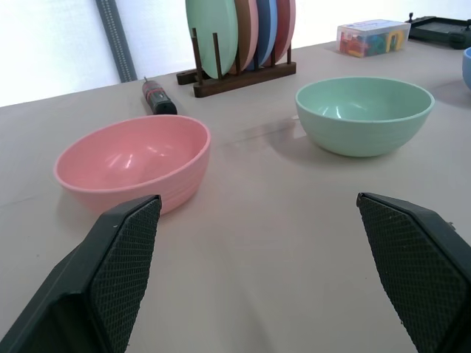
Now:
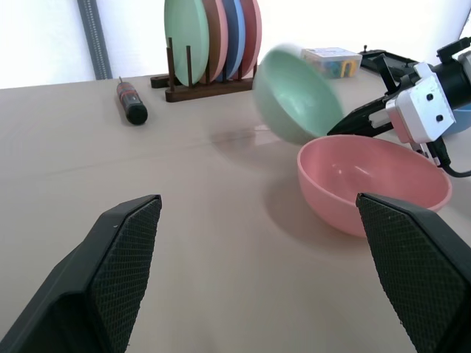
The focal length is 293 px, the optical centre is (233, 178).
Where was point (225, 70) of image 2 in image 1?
[257, 57]
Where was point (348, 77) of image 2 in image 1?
[395, 51]
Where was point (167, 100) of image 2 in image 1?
[196, 95]
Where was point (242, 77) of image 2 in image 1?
[276, 63]
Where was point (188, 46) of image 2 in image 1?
[214, 33]
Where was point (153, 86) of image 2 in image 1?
[180, 83]
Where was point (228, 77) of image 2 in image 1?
[260, 65]
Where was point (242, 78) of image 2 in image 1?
[276, 64]
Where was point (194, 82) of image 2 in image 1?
[223, 73]
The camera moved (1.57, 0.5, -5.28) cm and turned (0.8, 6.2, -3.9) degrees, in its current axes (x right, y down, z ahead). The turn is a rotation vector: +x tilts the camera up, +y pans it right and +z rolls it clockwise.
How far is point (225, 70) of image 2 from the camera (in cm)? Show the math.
Match in image 1: (257, 57)
Lens distortion: small
Without the rotation = (257, 57) rotated by (-0.8, -6.2, 3.9) degrees = (233, 63)
Disparity in x = 233 − 225 = 8 px, too small to triangulate
Depth by eye ≈ 58.5 cm
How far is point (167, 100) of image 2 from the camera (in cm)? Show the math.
Match in image 1: (196, 95)
Lens distortion: small
Without the rotation = (196, 95) rotated by (-0.8, -6.2, 3.9) degrees = (169, 94)
Disparity in y = 94 − 100 = -6 px, too small to triangulate
Depth by eye ≈ 58.0 cm
